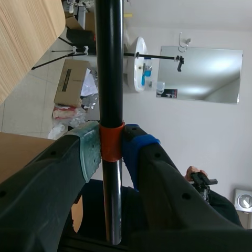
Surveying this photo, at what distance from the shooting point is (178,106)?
2397mm

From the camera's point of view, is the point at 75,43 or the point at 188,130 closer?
the point at 75,43

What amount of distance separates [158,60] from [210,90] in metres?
0.702

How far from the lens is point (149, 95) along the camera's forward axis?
8.030 feet

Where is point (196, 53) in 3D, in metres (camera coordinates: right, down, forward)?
(0.814, -0.839, 2.335)

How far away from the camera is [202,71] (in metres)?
2.335

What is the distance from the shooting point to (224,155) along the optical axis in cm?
231.6

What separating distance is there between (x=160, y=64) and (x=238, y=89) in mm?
931

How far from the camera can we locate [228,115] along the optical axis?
230.1cm

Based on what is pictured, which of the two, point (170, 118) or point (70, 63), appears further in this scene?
point (170, 118)

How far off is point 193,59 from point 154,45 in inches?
18.90

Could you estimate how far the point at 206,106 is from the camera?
234.3cm

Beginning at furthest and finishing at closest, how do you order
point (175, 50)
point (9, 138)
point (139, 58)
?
point (175, 50), point (139, 58), point (9, 138)

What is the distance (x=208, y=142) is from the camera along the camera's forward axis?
234.8 cm

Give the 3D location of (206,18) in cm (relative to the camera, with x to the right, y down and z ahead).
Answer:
(83.4, -111.2, 208.1)

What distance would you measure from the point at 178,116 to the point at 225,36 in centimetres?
104.3

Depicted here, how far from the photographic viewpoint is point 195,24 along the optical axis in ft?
7.347
